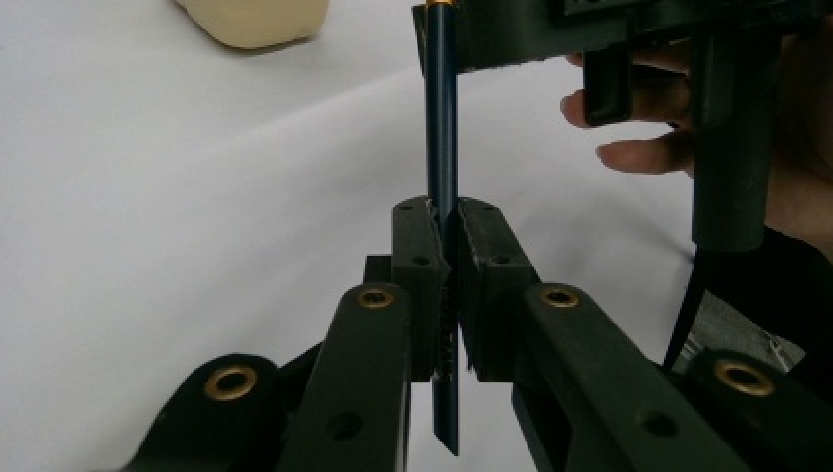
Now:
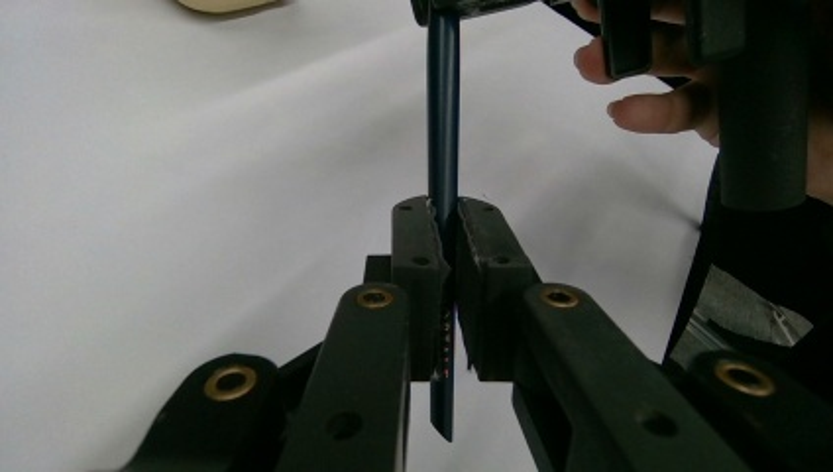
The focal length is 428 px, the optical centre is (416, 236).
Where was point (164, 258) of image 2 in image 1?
[198, 273]
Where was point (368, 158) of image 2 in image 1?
[383, 185]
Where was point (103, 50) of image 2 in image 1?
[146, 81]
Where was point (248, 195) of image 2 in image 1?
[274, 217]
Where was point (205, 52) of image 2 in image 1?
[236, 84]
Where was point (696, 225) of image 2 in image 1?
[689, 257]
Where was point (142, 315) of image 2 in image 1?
[178, 324]
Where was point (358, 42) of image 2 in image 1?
[375, 77]
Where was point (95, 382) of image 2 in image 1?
[136, 384]
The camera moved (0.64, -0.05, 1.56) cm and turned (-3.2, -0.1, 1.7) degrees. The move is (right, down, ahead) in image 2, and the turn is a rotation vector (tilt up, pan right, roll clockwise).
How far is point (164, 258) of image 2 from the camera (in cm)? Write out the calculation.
In image 1: (198, 273)
Lens distortion: small
With the camera's turn undone = (198, 273) rotated by (3.2, 0.1, -1.7) degrees = (201, 255)
Disparity in x = 201 - 164 = 37 px
Pixels from centre = 201 - 416 = -215 px
Depth = (focal length * move right - pixels from centre * move ahead) / disparity = (428 * 0.64 - (-215) * 1.56) / 37 = (273.92 - (-335.4)) / 37 = 609.32 / 37 = 16.5 cm
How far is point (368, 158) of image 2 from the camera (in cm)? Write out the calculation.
In image 1: (383, 185)
Lens distortion: small
With the camera's turn undone = (383, 185) rotated by (3.2, 0.1, -1.7) degrees = (382, 162)
Disparity in x = 382 - 368 = 14 px
Pixels from centre = 382 - 416 = -34 px
Depth = (focal length * move right - pixels from centre * move ahead) / disparity = (428 * 0.64 - (-34) * 1.56) / 14 = (273.92 - (-53.04)) / 14 = 326.96 / 14 = 23.4 cm
